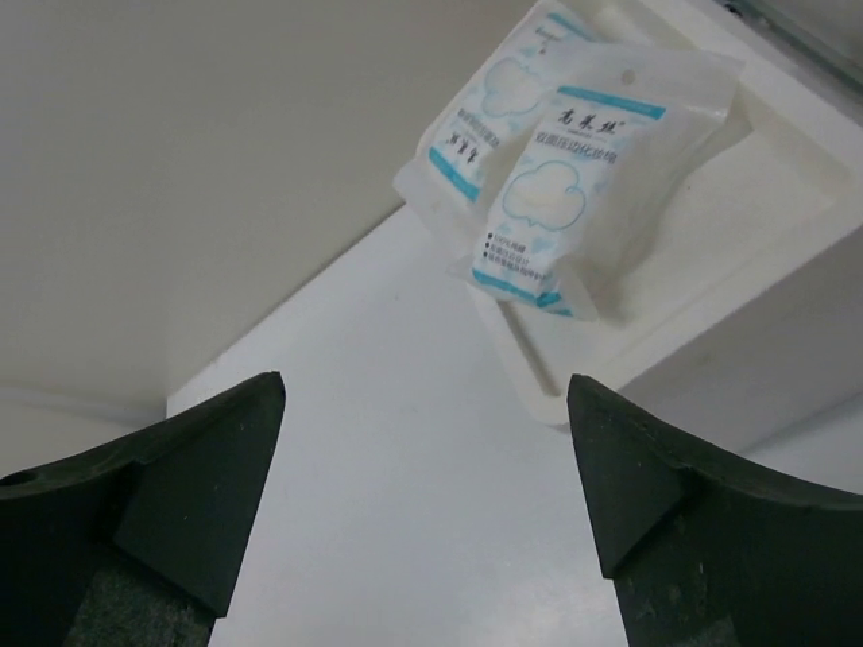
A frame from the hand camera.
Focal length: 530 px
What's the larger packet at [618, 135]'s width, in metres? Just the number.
0.079
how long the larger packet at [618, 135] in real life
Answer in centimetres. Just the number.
15.8
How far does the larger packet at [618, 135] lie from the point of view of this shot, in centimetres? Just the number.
26.9
